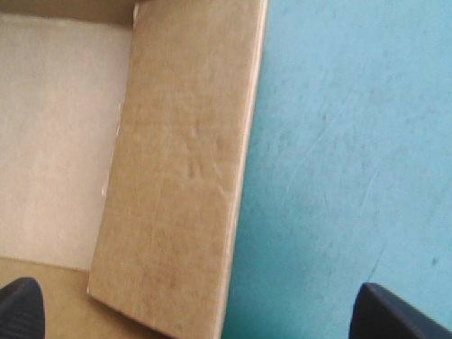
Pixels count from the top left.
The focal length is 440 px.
Question: With the box at pixel (29, 94) as the goal, is the required motion of the teal-green cover at pixel (363, 191) to the left or to the right in the image?
Answer: Left.

Question: Which vertical direction in the image leads the gripper toward the box at pixel (29, 94)?
Answer: Up.

Question: In the image, going from the teal-green cover at pixel (363, 191) to the box at pixel (29, 94), is the direction up or down?
Answer: Up.

